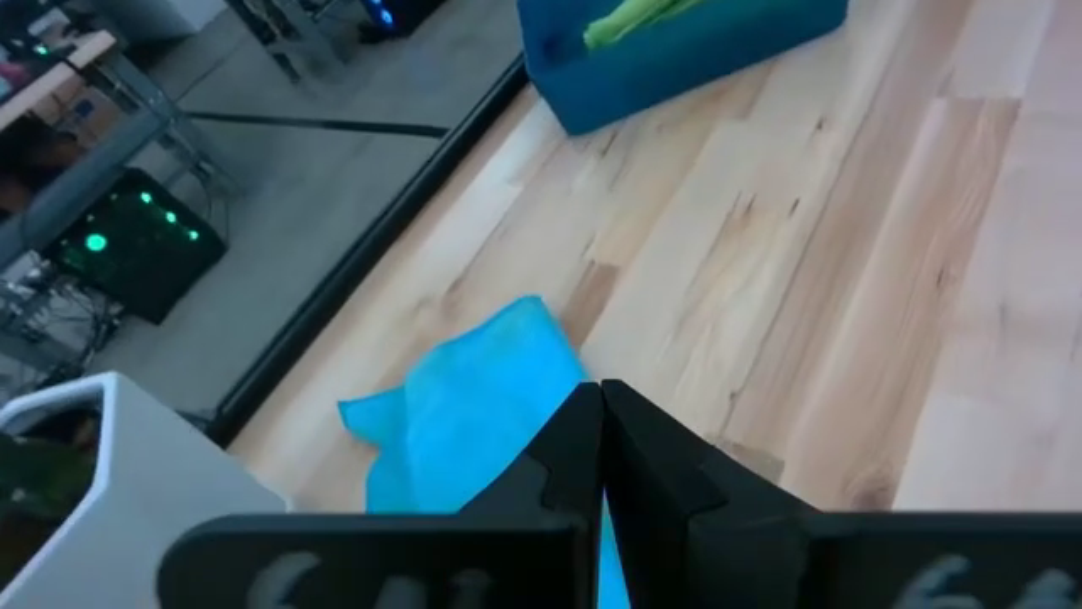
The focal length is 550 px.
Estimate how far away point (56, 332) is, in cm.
233.9
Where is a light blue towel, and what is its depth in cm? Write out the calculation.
Pixel: (452, 423)
Endpoints: (371, 473), (574, 354)
Span in the image = sqrt((574 - 371)^2 + (473 - 354)^2) = 235 px
Real span ≈ 13.2 cm
Distance from the camera = focal length * real span / span in the image = 550 * 13.2 / 235 = 30.9 cm
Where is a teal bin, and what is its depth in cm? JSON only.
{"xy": [602, 83], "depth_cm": 43.3}
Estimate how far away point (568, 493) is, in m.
0.06
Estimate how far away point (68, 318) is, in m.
2.35
